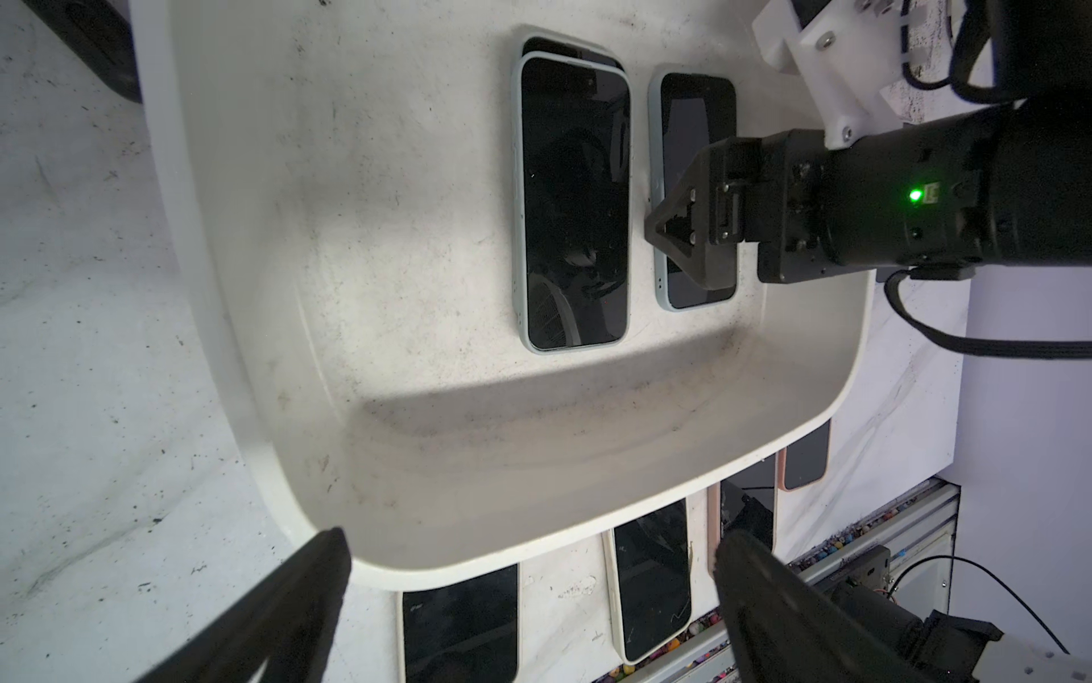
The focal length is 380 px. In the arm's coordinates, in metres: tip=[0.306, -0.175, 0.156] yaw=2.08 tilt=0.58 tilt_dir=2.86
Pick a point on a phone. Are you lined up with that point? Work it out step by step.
Phone: pixel (456, 622)
Where the gripper would land: (435, 414)
Offset right in the picture ≈ 0.012 m
Offset up in the picture ≈ -0.125 m
Picture right, in the arm's axes = (cos(yaw), sin(yaw)) = (cos(2.08), sin(2.08)) = (-0.487, 0.873)
Picture up, in the arm's axes = (-sin(yaw), cos(yaw)) = (-0.873, -0.487)
Move = offset right · picture right + offset up · picture up = 0.012 · (-0.487, 0.873) + (-0.125) · (-0.873, -0.487) = (0.103, 0.071) m
Target = tip + move = (0.306, -0.175) + (0.103, 0.071) = (0.409, -0.104) m
Distance to move = √(0.103² + 0.071²) = 0.125 m
Lined up (within 0.02 m)? 0.125 ≥ 0.02, so no
